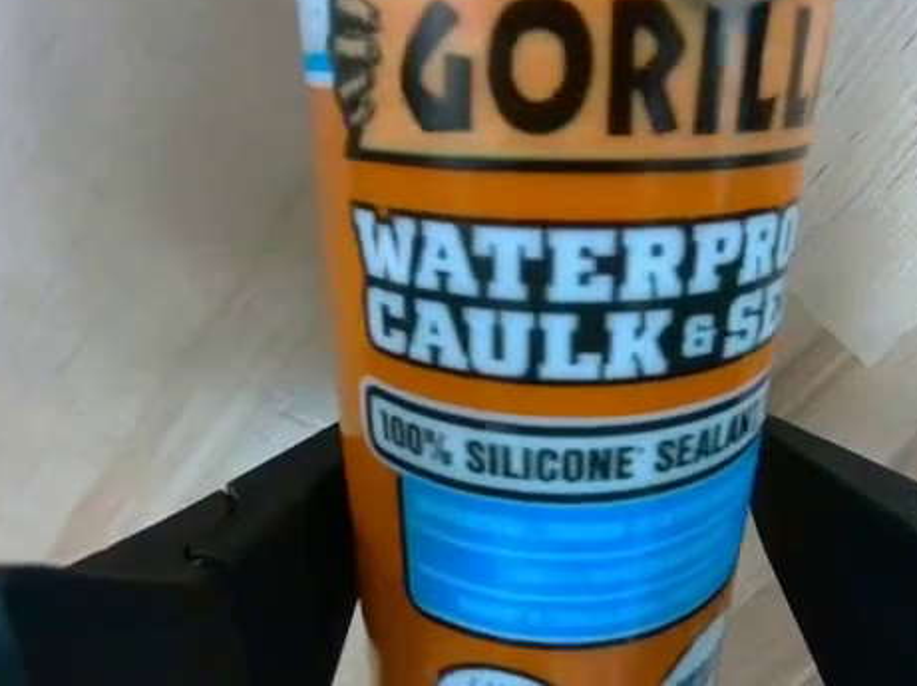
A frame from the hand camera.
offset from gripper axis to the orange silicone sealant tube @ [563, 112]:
left 0.7 cm, up 5.4 cm
